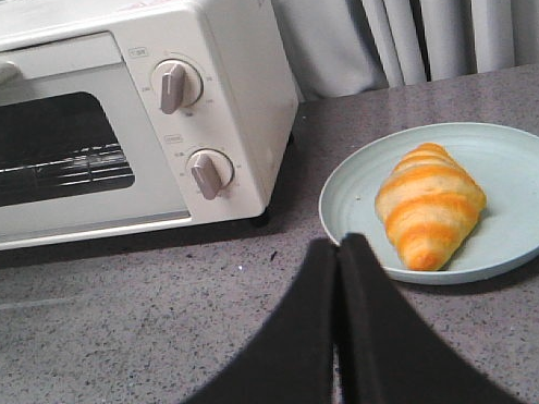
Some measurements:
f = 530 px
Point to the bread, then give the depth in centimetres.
<430, 204>, 38.1 cm
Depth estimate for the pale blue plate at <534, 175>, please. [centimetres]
about 43.9 cm
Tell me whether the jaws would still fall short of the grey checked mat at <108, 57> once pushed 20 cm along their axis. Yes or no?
not in the image
